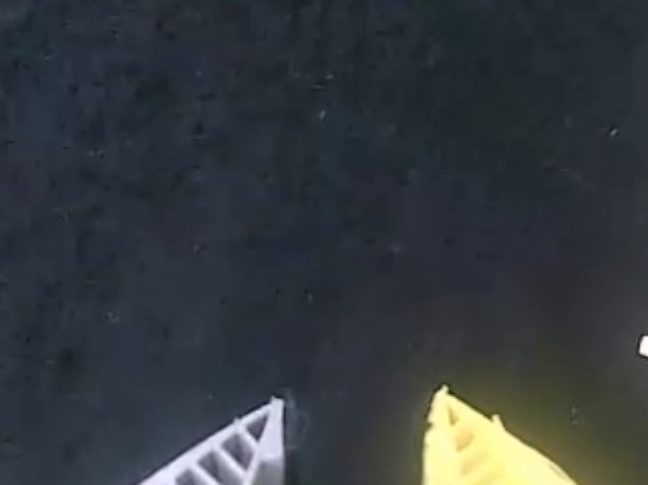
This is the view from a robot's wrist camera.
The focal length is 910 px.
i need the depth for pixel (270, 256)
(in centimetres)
About 20.2 cm from the camera.
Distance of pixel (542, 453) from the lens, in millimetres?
Somewhere near 182 mm.
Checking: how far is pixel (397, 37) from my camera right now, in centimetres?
About 22.0 cm from the camera.
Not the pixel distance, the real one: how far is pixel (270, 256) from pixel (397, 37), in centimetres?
~6.2 cm
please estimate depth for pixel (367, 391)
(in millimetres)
It's roughly 191 mm from the lens.
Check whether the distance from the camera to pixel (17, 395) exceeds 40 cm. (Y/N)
N
